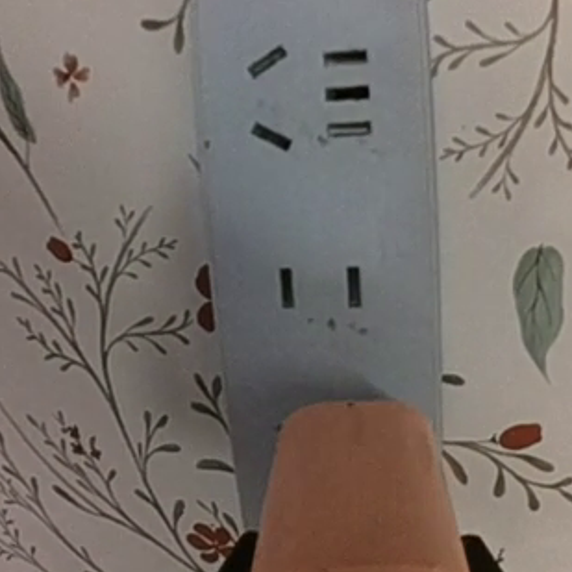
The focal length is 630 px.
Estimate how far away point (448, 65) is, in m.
0.132
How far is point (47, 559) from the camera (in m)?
0.176
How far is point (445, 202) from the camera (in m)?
0.138
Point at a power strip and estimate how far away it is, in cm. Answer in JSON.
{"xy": [311, 28], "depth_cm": 10.8}
